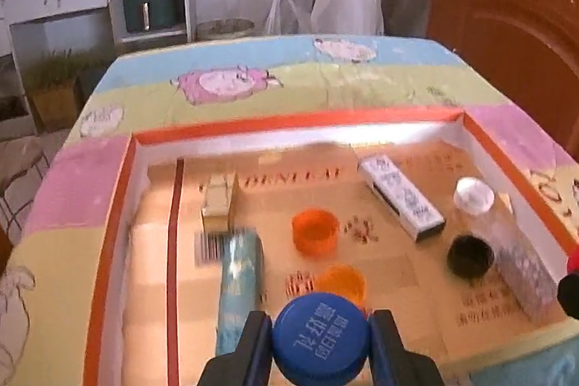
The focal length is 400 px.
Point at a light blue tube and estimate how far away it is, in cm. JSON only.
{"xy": [236, 285], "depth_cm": 21.6}
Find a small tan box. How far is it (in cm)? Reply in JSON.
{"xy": [219, 201], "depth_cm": 24.9}
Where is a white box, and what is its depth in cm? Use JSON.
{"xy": [399, 203], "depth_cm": 26.9}
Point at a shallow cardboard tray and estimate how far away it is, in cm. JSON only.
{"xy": [111, 232], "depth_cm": 22.6}
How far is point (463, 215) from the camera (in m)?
0.283
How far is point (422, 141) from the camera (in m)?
0.357
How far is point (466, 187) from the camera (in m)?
0.288
